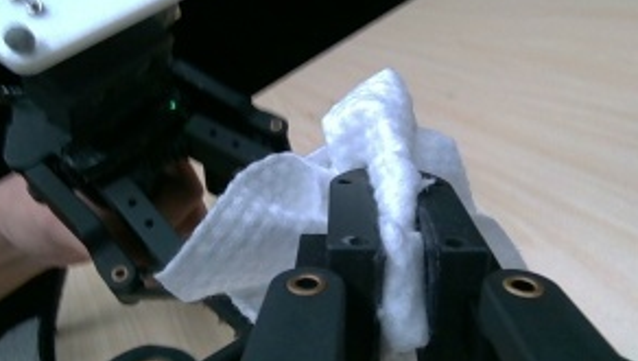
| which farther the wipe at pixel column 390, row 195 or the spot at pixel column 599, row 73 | spot at pixel column 599, row 73 |
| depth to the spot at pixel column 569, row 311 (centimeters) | 6 |
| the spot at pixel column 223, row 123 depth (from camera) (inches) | 8 |
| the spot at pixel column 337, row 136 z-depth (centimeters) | 11 |
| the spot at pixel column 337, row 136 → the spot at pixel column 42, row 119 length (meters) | 0.12 |
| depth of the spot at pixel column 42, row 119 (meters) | 0.17 |
